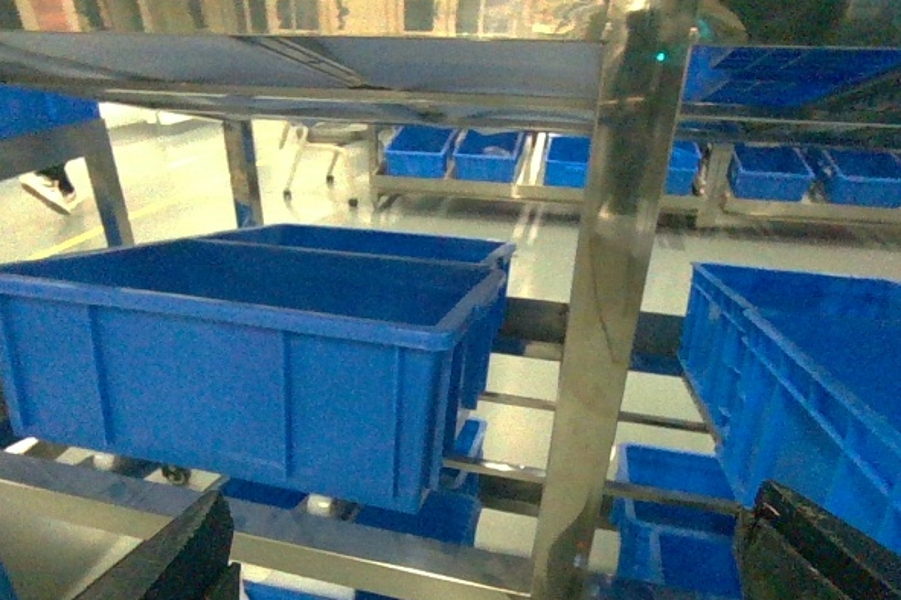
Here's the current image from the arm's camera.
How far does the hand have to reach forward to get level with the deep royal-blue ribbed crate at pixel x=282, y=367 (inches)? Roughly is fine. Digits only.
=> 15
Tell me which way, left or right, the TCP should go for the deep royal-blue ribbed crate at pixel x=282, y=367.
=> left
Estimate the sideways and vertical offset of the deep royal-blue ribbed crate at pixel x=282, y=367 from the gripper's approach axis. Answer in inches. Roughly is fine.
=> left: 5, down: 7
